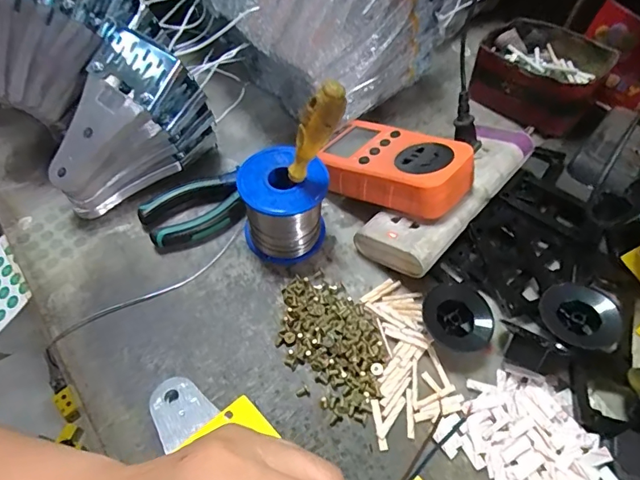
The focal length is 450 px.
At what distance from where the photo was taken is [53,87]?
1.171ft

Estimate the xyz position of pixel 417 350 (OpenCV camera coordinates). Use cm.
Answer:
(6.7, 7.6, 31.3)

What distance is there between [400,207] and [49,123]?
0.306 m

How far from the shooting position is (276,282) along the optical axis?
343 millimetres

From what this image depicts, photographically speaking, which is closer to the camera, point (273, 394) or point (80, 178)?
point (273, 394)

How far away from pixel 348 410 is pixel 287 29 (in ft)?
0.938

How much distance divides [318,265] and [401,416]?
124mm

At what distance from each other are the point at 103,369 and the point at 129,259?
0.293 ft

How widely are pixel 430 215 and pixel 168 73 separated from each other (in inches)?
8.53

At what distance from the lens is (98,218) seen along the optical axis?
1.212 ft

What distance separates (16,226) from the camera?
1.177 feet

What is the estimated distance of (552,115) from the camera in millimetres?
433

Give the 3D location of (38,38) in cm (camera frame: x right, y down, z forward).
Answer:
(-21.0, -15.0, 32.9)

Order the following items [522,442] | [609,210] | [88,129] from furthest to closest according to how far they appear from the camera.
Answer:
[609,210]
[88,129]
[522,442]

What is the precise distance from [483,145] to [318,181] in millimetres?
165

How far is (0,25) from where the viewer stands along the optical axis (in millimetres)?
310

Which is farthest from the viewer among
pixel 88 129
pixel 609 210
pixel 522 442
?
pixel 609 210

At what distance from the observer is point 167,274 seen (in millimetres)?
343

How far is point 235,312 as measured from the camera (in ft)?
1.071

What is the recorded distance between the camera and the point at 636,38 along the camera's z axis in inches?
16.65

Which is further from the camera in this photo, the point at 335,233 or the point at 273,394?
the point at 335,233

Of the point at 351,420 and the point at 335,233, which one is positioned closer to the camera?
the point at 351,420

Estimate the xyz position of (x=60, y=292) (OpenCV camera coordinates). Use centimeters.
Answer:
(-19.2, 3.9, 32.6)
